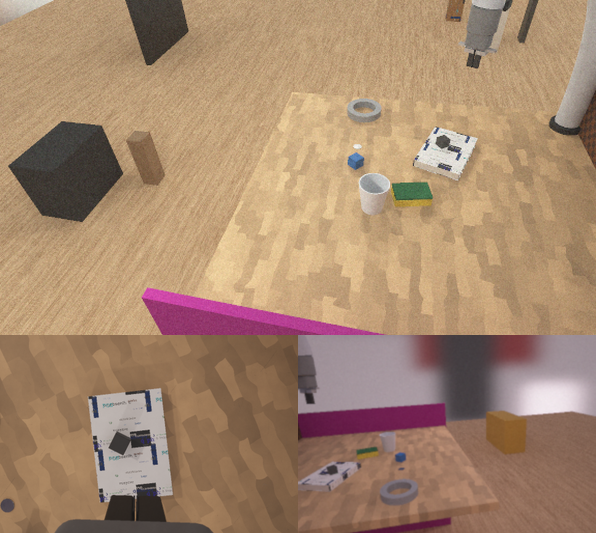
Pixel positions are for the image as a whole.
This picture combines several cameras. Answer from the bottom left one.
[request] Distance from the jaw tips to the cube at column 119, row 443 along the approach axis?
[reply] 9 in
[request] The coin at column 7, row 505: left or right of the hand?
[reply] left
